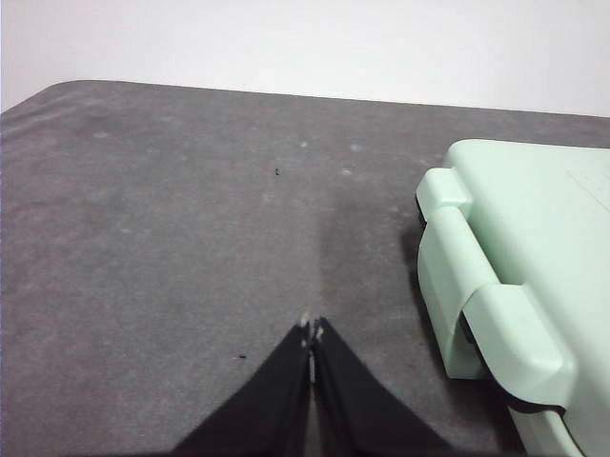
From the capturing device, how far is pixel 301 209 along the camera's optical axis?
1.307 ft

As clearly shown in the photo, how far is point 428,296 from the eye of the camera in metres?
0.284

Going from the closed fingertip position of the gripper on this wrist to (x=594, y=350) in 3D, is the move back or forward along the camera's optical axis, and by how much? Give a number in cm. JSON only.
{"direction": "forward", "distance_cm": 4.3}

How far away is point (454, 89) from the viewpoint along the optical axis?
2.259ft

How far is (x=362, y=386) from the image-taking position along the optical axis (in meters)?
0.084

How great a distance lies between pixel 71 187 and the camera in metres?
0.399

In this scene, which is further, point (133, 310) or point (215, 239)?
point (215, 239)

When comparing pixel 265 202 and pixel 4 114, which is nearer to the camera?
pixel 265 202

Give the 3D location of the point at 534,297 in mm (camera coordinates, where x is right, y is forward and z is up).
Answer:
(101, 197, -31)

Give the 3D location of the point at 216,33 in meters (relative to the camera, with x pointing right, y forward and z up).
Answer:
(-0.138, 0.632, 0.284)

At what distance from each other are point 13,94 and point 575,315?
2.590 feet

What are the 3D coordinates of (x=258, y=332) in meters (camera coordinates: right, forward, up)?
(-0.033, 0.272, -0.065)

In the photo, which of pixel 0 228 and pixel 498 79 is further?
pixel 498 79

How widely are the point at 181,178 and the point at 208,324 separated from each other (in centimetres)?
20.0

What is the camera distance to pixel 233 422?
73 millimetres

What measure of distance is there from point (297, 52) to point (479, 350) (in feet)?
1.844

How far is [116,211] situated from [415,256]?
0.254 meters

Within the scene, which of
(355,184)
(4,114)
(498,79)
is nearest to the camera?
(355,184)

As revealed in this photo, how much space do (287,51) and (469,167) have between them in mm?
443

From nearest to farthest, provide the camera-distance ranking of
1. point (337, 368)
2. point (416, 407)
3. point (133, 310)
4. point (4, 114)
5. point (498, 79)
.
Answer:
point (337, 368), point (416, 407), point (133, 310), point (4, 114), point (498, 79)

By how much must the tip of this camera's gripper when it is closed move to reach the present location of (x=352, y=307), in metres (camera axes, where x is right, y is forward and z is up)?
(0.026, 0.173, -0.025)

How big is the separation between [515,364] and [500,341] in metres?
0.012

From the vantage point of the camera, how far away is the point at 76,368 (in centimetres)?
24.0

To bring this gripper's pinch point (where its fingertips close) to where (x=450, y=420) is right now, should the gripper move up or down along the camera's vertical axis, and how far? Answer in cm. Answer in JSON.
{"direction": "down", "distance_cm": 7.2}

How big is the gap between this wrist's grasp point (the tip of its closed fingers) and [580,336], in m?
0.117

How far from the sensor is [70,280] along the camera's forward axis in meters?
0.297

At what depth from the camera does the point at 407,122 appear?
0.621 metres
